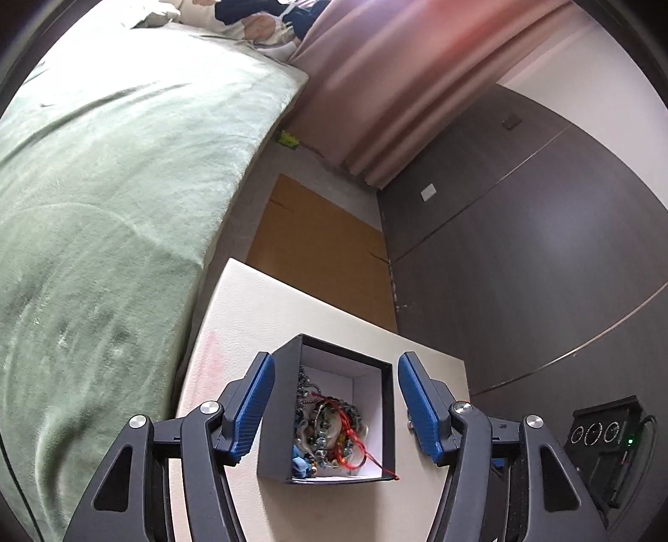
Question: Point to the dark open jewelry box, then give the depth in inches.
Answer: (x=277, y=414), 6.6 inches

Question: How far from the camera would you say the cardboard sheet is (inches)?
Answer: 44.1 inches.

Question: Depth of the white table at (x=248, y=317) from the viewer (inches)?
Answer: 9.2 inches.

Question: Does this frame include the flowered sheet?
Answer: No.

